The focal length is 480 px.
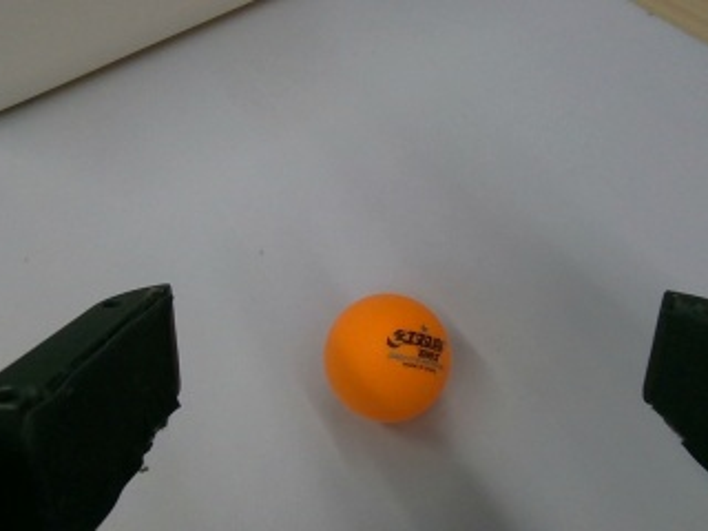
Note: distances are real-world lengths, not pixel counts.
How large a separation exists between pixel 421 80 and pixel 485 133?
0.154 ft

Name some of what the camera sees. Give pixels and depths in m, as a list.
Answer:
- white desk (514, 167): 0.213 m
- ball (386, 357): 0.136 m

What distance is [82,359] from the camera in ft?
0.214

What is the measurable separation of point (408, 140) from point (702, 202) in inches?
5.01

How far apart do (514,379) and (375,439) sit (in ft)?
0.173

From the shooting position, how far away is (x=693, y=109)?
0.221 m

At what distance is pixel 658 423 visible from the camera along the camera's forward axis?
0.512 feet

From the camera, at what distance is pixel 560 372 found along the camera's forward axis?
0.167 m

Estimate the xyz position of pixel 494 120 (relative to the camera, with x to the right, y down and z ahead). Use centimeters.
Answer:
(6.7, -6.9, 22.8)

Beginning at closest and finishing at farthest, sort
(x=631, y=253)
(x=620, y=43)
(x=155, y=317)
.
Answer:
1. (x=155, y=317)
2. (x=631, y=253)
3. (x=620, y=43)

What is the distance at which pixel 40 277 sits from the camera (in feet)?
0.673

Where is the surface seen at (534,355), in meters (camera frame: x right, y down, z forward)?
(0.065, 0.032, 0.171)

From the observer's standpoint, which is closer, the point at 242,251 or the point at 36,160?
the point at 242,251

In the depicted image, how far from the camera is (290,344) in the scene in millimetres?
181

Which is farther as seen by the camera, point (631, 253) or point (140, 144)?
point (140, 144)

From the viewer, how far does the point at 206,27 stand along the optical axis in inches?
10.99

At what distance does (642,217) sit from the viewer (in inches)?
7.68

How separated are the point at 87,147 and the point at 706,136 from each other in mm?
294
